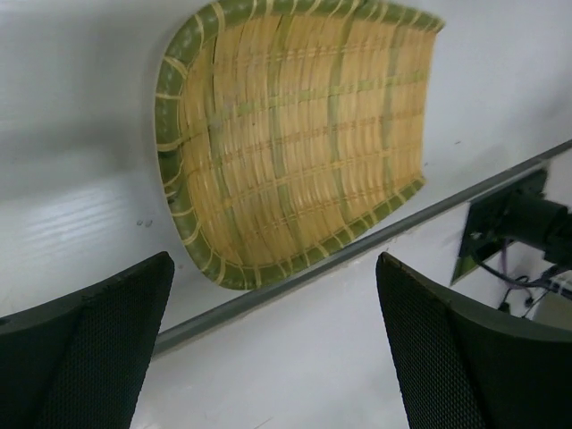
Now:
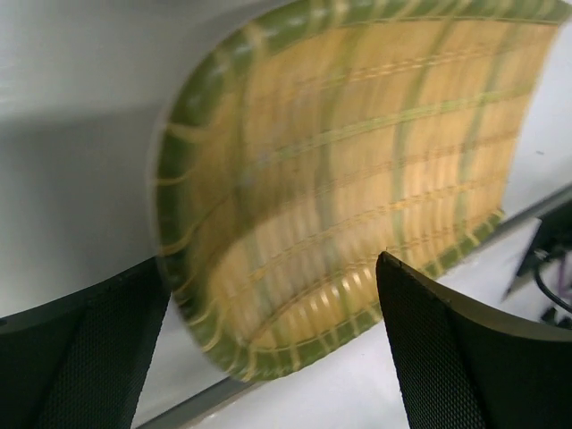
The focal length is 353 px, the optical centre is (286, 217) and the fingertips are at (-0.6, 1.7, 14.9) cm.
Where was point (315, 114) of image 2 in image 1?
[264, 81]
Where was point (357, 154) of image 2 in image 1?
[299, 117]
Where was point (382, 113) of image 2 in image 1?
[315, 87]
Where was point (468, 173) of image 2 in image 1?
[388, 141]
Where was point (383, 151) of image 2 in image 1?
[319, 118]
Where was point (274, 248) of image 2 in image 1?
[239, 185]
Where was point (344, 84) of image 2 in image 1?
[283, 60]
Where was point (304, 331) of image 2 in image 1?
[265, 257]
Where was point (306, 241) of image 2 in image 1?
[265, 184]
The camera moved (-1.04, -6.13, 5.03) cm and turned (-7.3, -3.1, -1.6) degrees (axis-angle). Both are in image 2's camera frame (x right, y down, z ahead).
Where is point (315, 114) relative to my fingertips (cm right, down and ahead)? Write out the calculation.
In image 1: (264, 81)
Lens distortion: small
With the camera's turn undone = (264, 81) rotated by (7.3, 3.1, 1.6) degrees = (287, 26)
Parallax in y = 26 - 114 = -88 px
Pixels from centre = 26 - 217 = -191 px
Depth = (focal length · move down - pixels from centre · move ahead) / parallax = (353 · (-6.13) - (-191) · 5.03) / (-88) = (-2163.89 - (-960.73)) / (-88) = -1203.16 / (-88) = 13.7 cm
Right of the camera = (x - centre x) · depth / focal length = (315 - 286) · 13.7 / 353 = 1.1 cm
Down from the camera = (y - centre y) · depth / focal length = (114 - 217) · 13.7 / 353 = -4.0 cm
From the fingertips = (right, down, depth) - fingertips = (1.1, -4.0, 13.7) - (-0.6, 1.7, 14.9) = (1.7, -5.7, -1.2) cm
Would the fingertips close on that exact spot? no
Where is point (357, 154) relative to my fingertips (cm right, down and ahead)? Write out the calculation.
In image 1: (299, 117)
Lens distortion: small
With the camera's turn undone = (299, 117) rotated by (7.3, 3.1, 1.6) degrees = (323, 67)
Parallax in y = 67 - 154 = -87 px
Pixels from centre = 67 - 217 = -150 px
Depth = (focal length · move down - pixels from centre · move ahead) / parallax = (353 · (-6.13) - (-150) · 5.03) / (-87) = (-2163.89 - (-754.5)) / (-87) = -1409.39 / (-87) = 16.2 cm
Right of the camera = (x - centre x) · depth / focal length = (357 - 286) · 16.2 / 353 = 3.3 cm
Down from the camera = (y - centre y) · depth / focal length = (154 - 217) · 16.2 / 353 = -2.9 cm
From the fingertips = (right, down, depth) - fingertips = (3.3, -2.9, 16.2) - (-0.6, 1.7, 14.9) = (3.9, -4.6, 1.3) cm
Would the fingertips close on that exact spot? no
